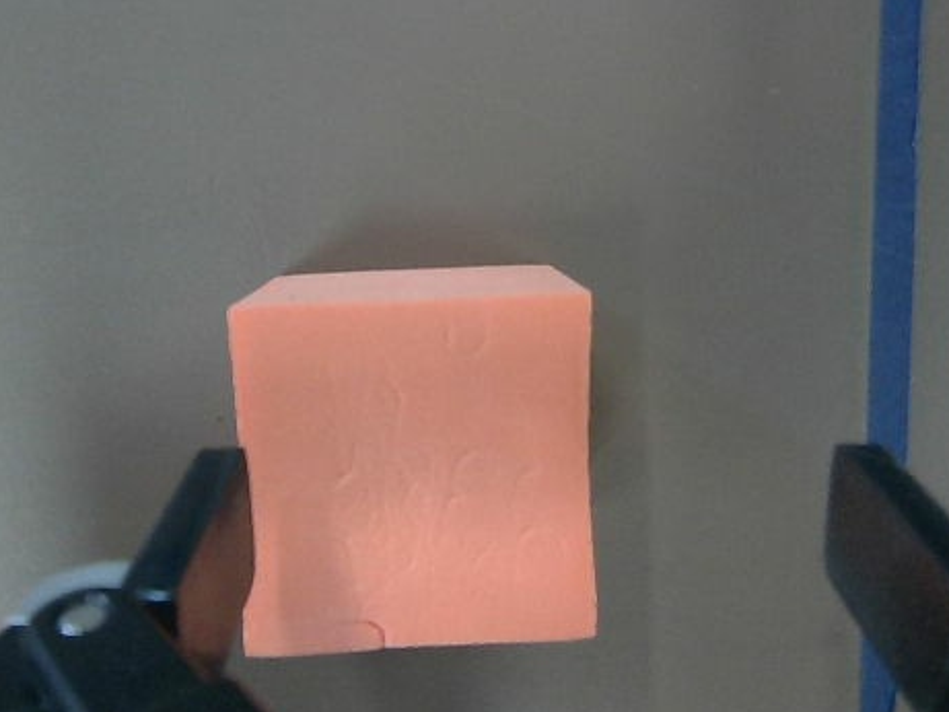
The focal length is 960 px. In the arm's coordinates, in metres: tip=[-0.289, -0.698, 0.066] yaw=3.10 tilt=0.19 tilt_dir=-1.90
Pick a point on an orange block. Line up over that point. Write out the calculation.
Orange block: pixel (412, 461)
Going straight down, the gripper lands at: (536, 473)
Error right in the picture ≈ -0.021 m
Error up in the picture ≈ 0.002 m
Picture right, in the arm's axes = (cos(yaw), sin(yaw)) = (cos(3.10), sin(3.10)) = (-0.999, 0.042)
Picture up, in the arm's axes = (-sin(yaw), cos(yaw)) = (-0.042, -0.999)
Move = error right * picture right + error up * picture up = -0.021 * (-0.999, 0.042) + 0.002 * (-0.042, -0.999) = (0.021, -0.003) m
New position = tip + move = (-0.289, -0.698) + (0.021, -0.003) = (-0.268, -0.701) m
Length of the move = sqrt(0.021^2 + (-0.003)^2) = 0.021 m
Lined up already (within 0.02 m)? 0.021 >= 0.02, so no
